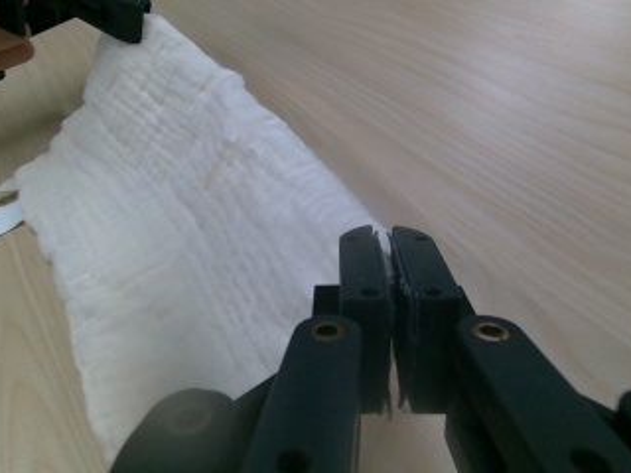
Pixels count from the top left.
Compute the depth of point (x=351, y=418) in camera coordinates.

2.0in.

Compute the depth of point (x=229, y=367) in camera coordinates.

6.8in.

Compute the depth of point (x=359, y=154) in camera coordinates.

9.6in.

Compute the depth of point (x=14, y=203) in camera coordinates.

11.2in.

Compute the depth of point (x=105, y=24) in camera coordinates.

9.8in.

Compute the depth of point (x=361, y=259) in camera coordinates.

3.4in.

